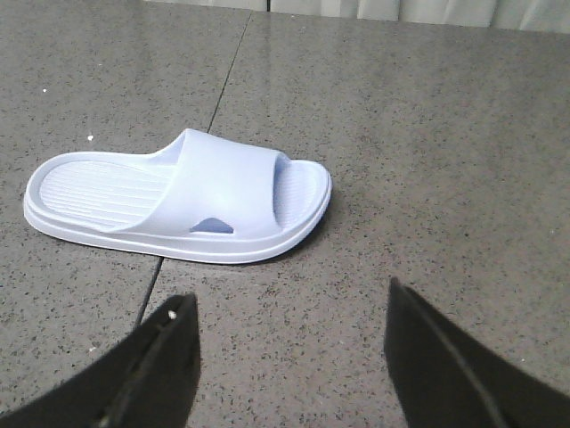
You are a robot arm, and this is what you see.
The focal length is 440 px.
the camera and the point at 265,350 more than 19 inches apart? True or false? -> false
Please estimate how far the point at 431,379 lies from the point at 19,357. Give it in inches. -> 10.9 inches
The point at 19,357 vs the point at 134,359: how much deeper into the scene is the first in inches? -> 7.6 inches
Am I right that the point at 431,379 is closer to the camera than the point at 316,85, or not? True or false? -> true
